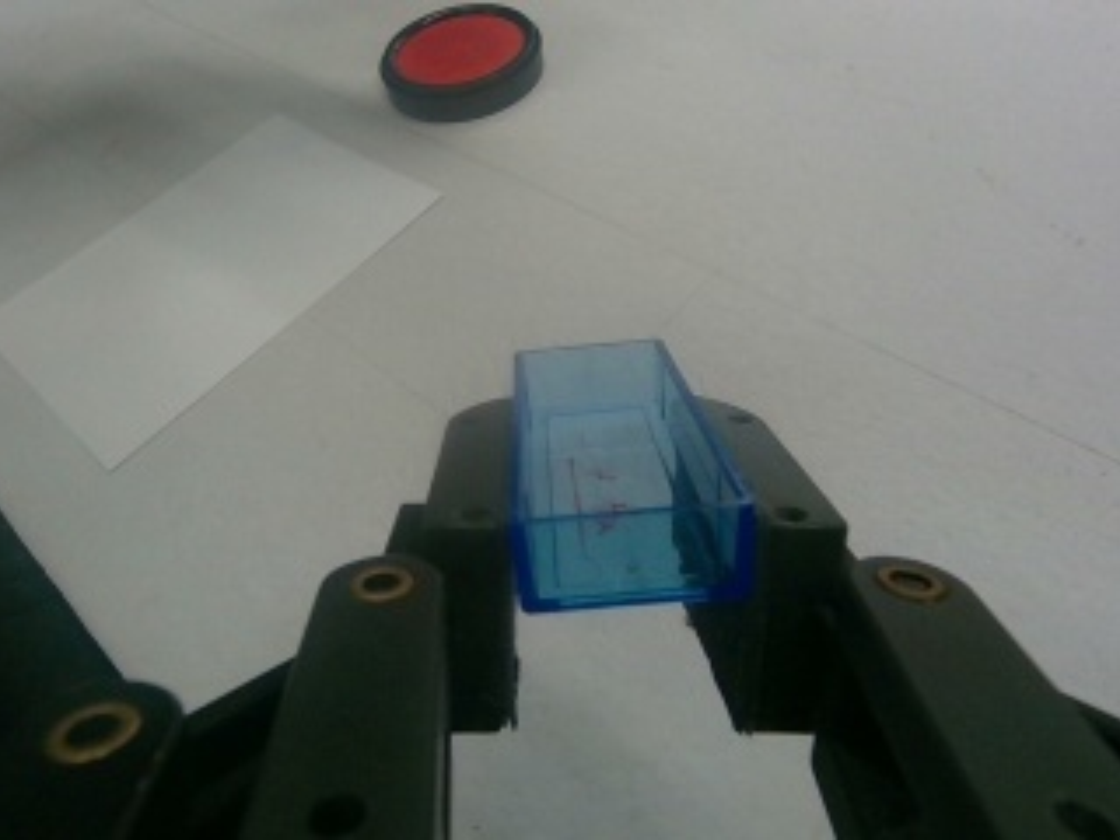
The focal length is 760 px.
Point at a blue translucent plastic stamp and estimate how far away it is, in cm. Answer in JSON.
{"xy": [631, 505], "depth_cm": 8.2}
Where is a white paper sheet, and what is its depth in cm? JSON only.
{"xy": [131, 327], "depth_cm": 26.7}
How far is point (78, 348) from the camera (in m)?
0.27
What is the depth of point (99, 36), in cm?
39.9
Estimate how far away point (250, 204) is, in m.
0.30
